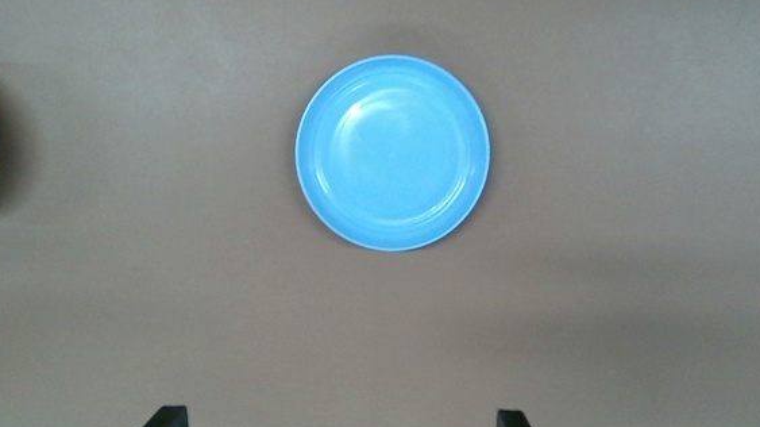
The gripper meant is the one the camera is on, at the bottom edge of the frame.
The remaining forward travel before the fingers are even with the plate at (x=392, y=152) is 399 mm.
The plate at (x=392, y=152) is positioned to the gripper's right.
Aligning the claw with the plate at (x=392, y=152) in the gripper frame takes 26 mm right and 95 mm up.
